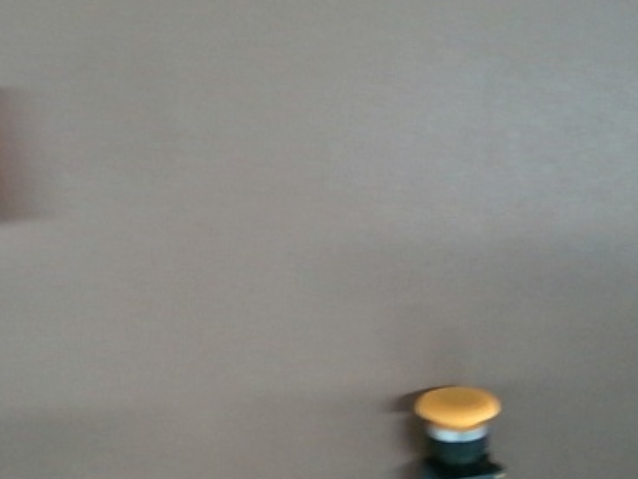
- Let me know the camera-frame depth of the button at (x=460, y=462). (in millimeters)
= 332
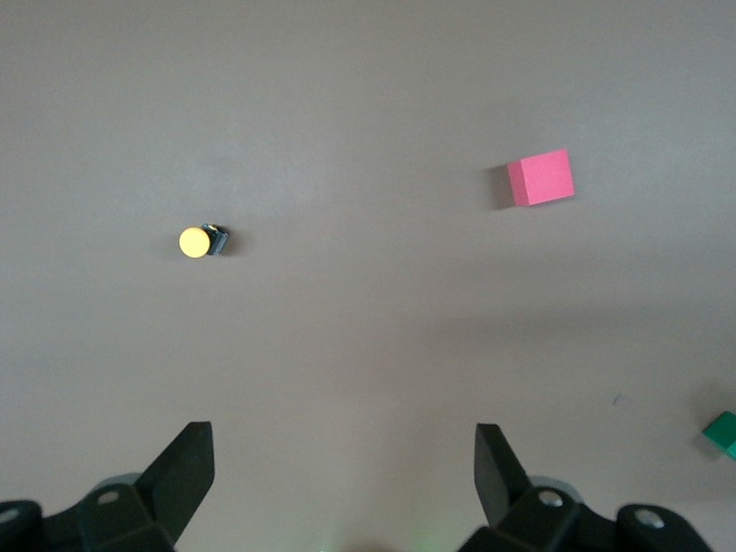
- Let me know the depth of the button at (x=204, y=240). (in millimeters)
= 562
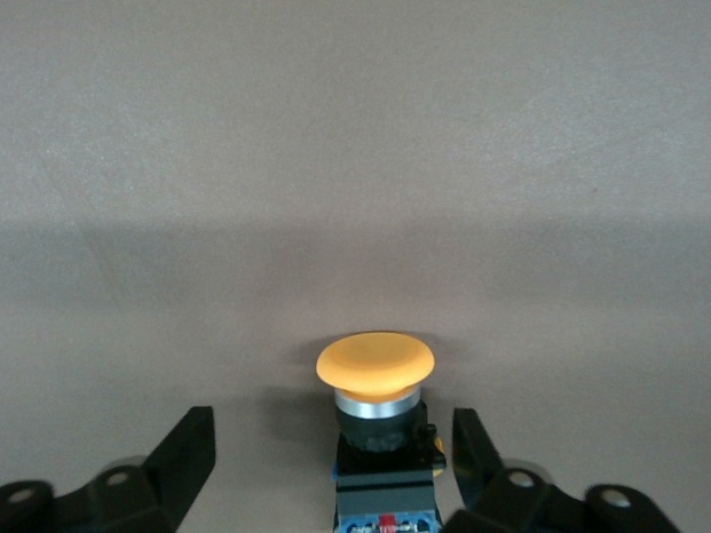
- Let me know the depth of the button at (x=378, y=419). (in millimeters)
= 141
